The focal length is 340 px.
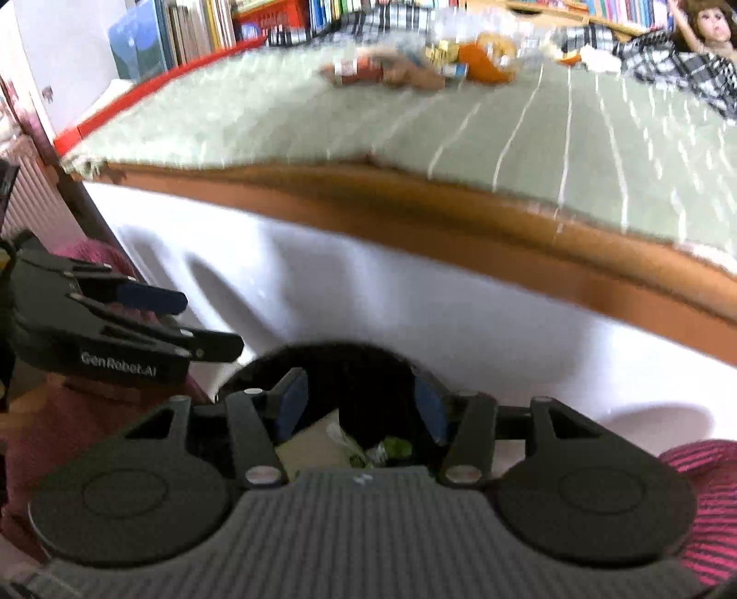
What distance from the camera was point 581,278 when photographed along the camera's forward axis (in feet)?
0.501

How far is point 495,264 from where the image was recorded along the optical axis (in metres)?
0.181

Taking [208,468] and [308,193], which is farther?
[308,193]

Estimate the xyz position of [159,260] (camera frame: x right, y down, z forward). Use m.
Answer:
(-0.430, -0.070, 0.631)

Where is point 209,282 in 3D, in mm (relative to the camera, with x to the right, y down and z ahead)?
(-263, -18, 546)

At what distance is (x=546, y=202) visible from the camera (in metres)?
0.125

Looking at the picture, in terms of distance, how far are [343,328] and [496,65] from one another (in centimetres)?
31.3

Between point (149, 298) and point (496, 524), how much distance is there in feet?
0.774

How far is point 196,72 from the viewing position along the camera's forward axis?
0.509 metres

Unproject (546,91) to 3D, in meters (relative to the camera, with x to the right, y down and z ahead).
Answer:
(0.151, -0.166, 0.217)

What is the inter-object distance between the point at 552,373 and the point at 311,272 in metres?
0.247

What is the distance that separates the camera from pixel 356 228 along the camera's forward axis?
0.224 meters

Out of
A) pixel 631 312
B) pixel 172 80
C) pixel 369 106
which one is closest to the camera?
pixel 631 312

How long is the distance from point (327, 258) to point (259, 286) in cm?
16.6

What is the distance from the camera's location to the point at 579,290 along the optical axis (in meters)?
0.160

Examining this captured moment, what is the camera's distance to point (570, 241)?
131 millimetres

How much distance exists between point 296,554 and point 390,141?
168mm

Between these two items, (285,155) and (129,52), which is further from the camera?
(129,52)

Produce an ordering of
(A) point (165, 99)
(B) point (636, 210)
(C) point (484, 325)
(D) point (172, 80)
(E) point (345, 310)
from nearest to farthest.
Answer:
(B) point (636, 210) → (C) point (484, 325) → (E) point (345, 310) → (A) point (165, 99) → (D) point (172, 80)

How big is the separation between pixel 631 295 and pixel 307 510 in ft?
0.586

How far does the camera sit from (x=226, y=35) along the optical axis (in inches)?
25.78

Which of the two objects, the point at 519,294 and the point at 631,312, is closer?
the point at 631,312

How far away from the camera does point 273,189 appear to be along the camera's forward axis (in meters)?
0.236
